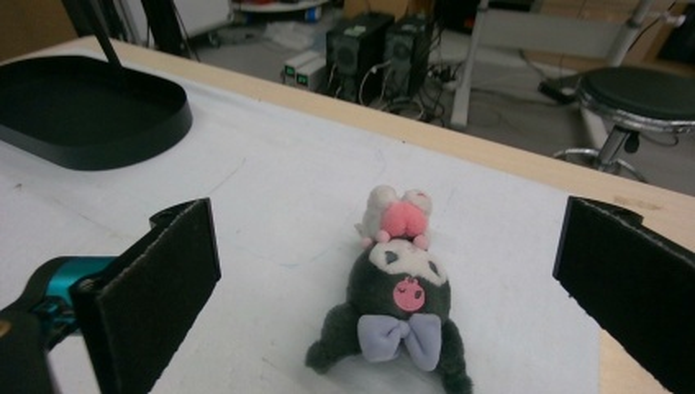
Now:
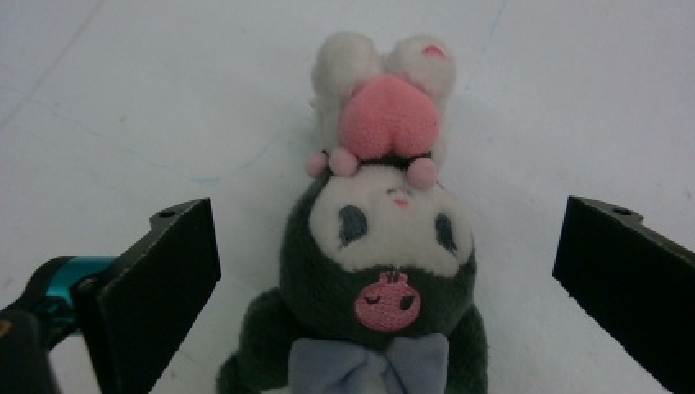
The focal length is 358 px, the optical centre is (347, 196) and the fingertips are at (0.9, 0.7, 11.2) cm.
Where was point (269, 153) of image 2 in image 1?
[328, 253]
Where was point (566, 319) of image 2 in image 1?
[509, 346]
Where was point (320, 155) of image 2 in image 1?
[368, 238]
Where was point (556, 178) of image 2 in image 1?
[491, 271]
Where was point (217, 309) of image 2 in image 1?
[291, 337]
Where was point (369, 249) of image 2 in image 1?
[400, 266]
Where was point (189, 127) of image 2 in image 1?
[279, 238]
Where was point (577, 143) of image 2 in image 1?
[500, 255]
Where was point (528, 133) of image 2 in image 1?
[473, 249]
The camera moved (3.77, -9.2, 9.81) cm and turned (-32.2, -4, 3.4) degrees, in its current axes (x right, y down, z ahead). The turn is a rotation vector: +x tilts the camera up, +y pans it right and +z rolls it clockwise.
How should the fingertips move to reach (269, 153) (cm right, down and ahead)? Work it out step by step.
Same point in image 1: (328, 253)
Lens distortion: small
Without the rotation = (328, 253) rotated by (32.2, 4, -3.4) degrees = (350, 43)
Disparity in y = 43 - 153 = -110 px
Pixels from centre = 43 - 196 = -153 px
Depth = (focal length * move down - pixels from centre * move ahead) / disparity = (358 * (-9.2) - (-153) * 9.81) / (-110) = (-3293.6 - (-1500.93)) / (-110) = -1792.67 / (-110) = 16.3 cm
Right of the camera = (x - centre x) * depth / focal length = (269 - 347) * 16.3 / 358 = -3.6 cm
Down from the camera = (y - centre y) * depth / focal length = (153 - 196) * 16.3 / 358 = -2.0 cm
From the fingertips = (right, down, depth) - fingertips = (-3.6, -2.0, 16.3) - (0.9, 0.7, 11.2) = (-4.5, -2.7, 5.1) cm
Between the fingers? no
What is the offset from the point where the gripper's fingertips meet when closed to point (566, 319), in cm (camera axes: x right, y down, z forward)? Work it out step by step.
Same point in image 1: (509, 346)
Lens distortion: small
Without the rotation = (509, 346) rotated by (32.2, 4, -3.4) degrees = (532, 127)
Disparity in y = 127 - 319 = -192 px
Pixels from centre = 127 - 196 = -69 px
Depth = (focal length * move down - pixels from centre * move ahead) / disparity = (358 * (-9.2) - (-69) * 9.81) / (-192) = (-3293.6 - (-676.89)) / (-192) = -2616.71 / (-192) = 13.6 cm
Right of the camera = (x - centre x) * depth / focal length = (566 - 347) * 13.6 / 358 = 8.3 cm
Down from the camera = (y - centre y) * depth / focal length = (319 - 196) * 13.6 / 358 = 4.7 cm
From the fingertips = (right, down, depth) - fingertips = (8.3, 4.7, 13.6) - (0.9, 0.7, 11.2) = (7.4, 4.0, 2.4) cm
Between the fingers? no
